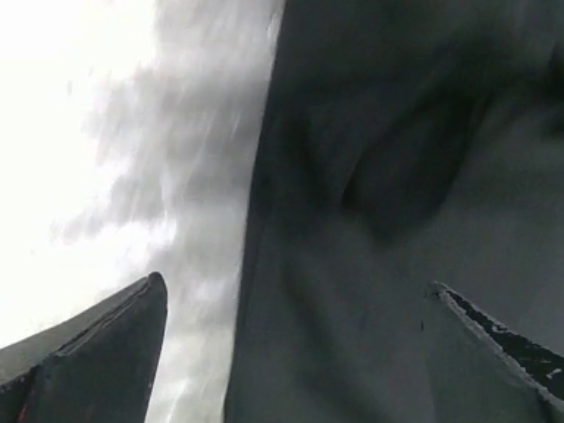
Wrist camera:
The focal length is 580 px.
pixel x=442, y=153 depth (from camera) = 8.2 inches
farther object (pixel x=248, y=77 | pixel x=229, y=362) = pixel x=229, y=362
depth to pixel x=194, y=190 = 7.7 inches
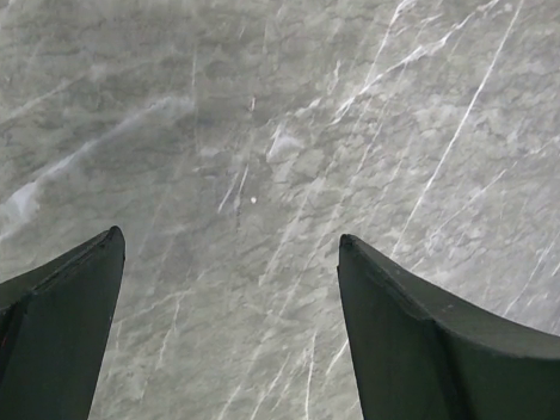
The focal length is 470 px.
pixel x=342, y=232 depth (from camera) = 12.6 inches
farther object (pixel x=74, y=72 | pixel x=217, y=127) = pixel x=217, y=127
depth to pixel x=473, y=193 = 15.4 inches
